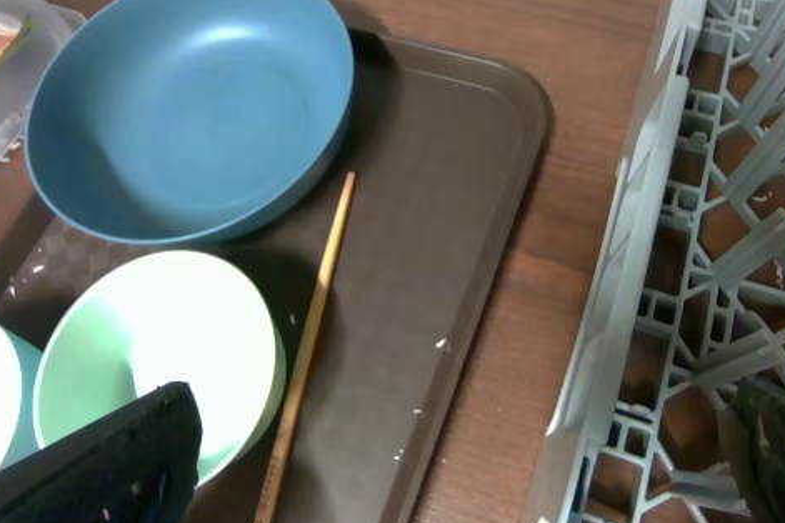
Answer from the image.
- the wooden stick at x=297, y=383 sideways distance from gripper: left 3.4 inches
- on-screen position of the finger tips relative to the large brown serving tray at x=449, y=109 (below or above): below
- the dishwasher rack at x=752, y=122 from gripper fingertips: 11.7 inches
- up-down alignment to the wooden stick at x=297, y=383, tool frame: down 5.0 inches
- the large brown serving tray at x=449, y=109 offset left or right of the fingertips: left 0.2 inches
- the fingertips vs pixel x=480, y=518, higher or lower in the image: higher
